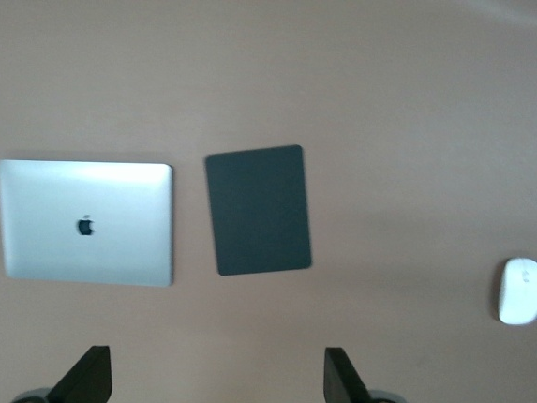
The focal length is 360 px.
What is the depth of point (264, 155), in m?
0.60
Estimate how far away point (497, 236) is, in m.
0.59
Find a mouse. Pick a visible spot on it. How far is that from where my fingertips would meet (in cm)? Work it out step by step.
Where the fingertips would meet: at (217, 366), depth ≈ 16.4 cm
Mouse: at (518, 291), depth ≈ 58.2 cm
Forward = object depth − fingertip depth = 58.2 − 16.4 = 41.8 cm
Right of the fingertips ≈ 46.1 cm
Down from the fingertips ≈ 3.8 cm
Straight-line distance = √(forward² + right² + down²) = √(41.8² + 46.1² + 3.8²) = 62.3 cm
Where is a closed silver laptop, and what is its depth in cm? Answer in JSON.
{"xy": [85, 221], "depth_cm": 63.2}
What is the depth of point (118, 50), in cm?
59.1
